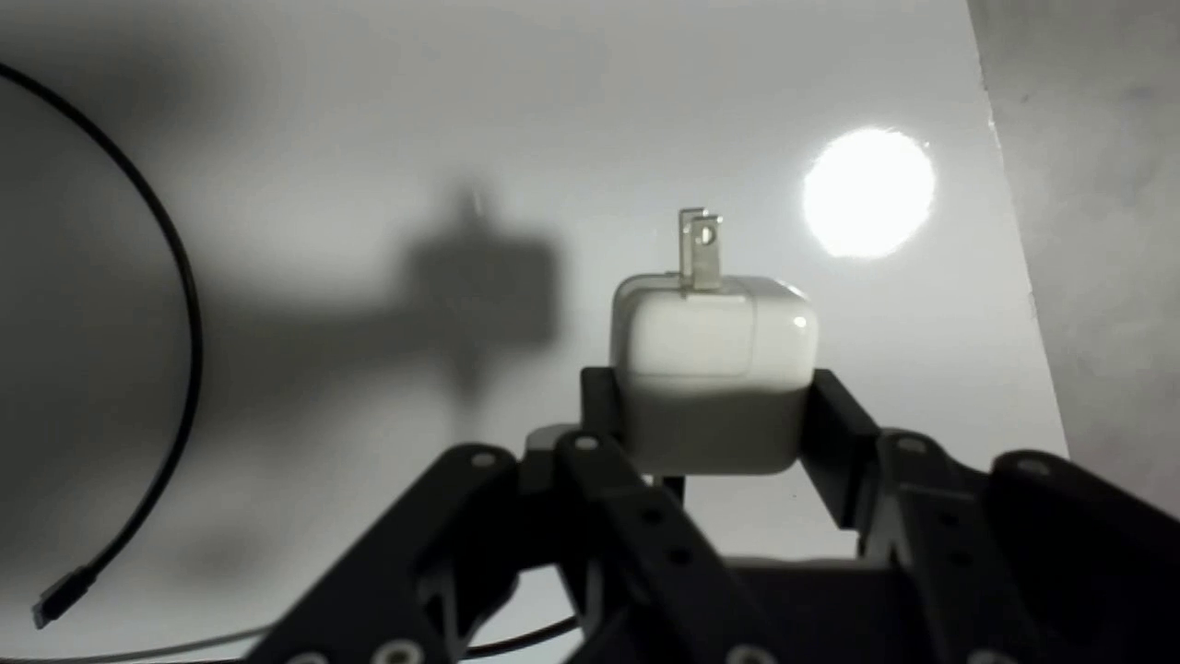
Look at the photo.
Q1. In the real world, how wide is the white plug?
A1. Approximately 1.8 in

Q2. What's the camera depth reading for the white plug?
A2. Approximately 5.9 in

